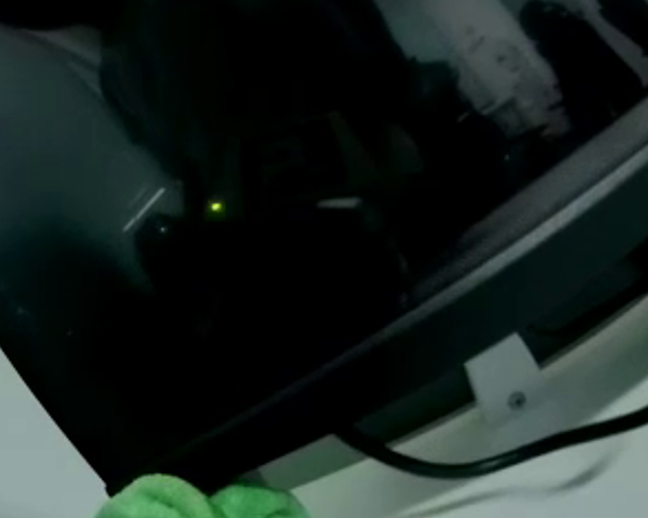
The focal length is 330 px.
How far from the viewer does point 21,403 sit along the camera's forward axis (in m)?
0.222

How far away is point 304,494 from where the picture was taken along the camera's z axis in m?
0.220

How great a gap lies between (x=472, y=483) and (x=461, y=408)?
0.229ft

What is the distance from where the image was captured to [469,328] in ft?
0.257

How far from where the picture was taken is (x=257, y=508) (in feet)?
0.272

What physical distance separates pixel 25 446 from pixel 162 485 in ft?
0.910

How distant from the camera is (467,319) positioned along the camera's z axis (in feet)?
0.257

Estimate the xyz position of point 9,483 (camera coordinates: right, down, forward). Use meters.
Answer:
(-0.267, 0.184, 0.159)

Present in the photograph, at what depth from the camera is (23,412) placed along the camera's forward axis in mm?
218

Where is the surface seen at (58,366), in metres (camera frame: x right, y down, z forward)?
(-0.089, 0.032, 0.086)

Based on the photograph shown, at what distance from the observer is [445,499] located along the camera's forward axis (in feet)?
0.503

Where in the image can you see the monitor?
(164, 195)

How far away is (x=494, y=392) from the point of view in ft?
0.663
